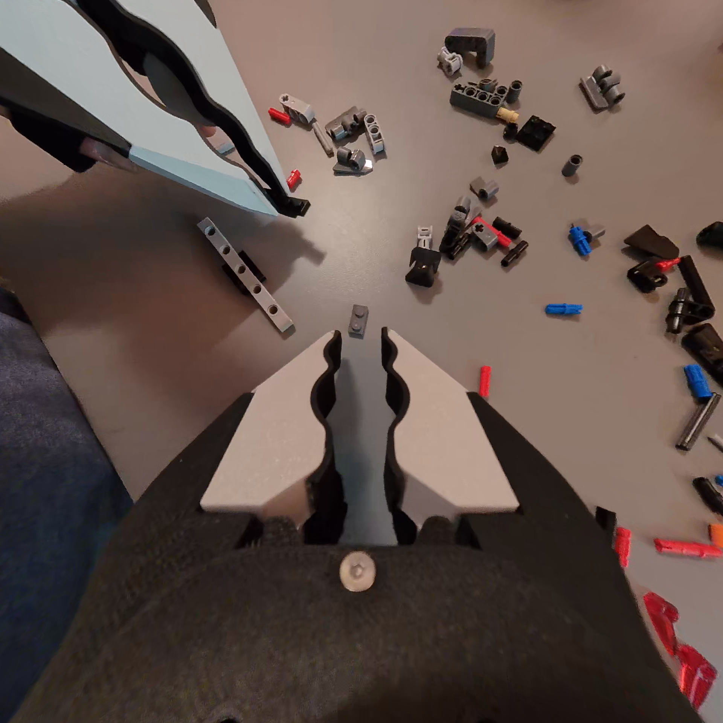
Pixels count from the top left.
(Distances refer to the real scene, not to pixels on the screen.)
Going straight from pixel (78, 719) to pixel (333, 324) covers 14.9 cm.
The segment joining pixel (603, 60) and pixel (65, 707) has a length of 32.8 cm.
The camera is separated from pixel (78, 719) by 3.6 cm.
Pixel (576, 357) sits 15.4 cm from the camera.
